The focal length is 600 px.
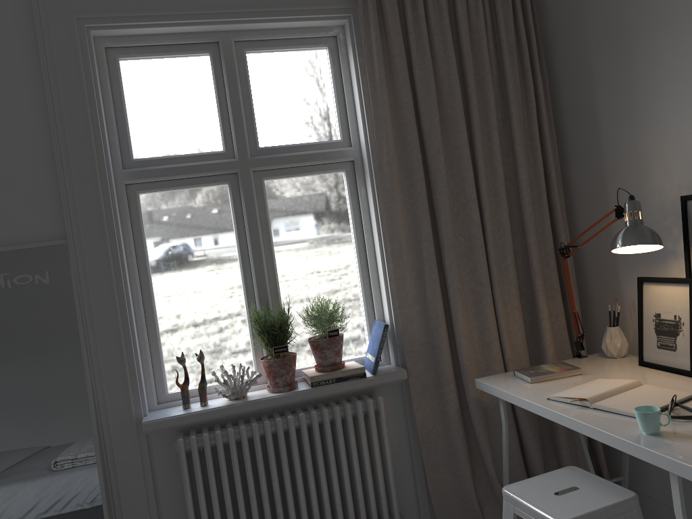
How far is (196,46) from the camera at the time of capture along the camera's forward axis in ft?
8.28

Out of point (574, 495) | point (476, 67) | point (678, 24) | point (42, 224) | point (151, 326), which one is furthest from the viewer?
point (476, 67)

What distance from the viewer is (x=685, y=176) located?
2.10 m

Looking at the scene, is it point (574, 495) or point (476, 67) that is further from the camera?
point (476, 67)

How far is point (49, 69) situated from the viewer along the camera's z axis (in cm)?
227

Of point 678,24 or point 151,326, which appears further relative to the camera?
point 151,326

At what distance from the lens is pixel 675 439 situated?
1.53 meters

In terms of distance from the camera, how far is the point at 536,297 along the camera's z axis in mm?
2606

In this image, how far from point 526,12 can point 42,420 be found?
8.59 feet

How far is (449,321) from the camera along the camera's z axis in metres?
2.61

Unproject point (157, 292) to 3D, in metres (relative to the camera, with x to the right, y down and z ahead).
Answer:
(-0.78, 0.15, 2.50)

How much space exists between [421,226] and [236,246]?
2.59 feet

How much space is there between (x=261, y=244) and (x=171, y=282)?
0.40 meters

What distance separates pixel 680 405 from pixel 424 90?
1.53 metres

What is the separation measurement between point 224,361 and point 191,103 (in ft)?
3.64

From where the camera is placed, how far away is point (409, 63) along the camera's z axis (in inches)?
102

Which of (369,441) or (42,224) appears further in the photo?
(369,441)

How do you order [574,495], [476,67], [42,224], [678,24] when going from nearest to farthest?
1. [574,495]
2. [678,24]
3. [42,224]
4. [476,67]

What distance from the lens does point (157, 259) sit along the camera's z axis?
2.50 m

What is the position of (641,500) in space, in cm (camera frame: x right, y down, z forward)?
(126, 104, 256)

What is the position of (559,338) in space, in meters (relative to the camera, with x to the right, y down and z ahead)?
(0.95, 0.36, 2.66)

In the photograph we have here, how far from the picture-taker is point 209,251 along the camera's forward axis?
255 cm

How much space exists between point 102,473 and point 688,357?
2.15 metres
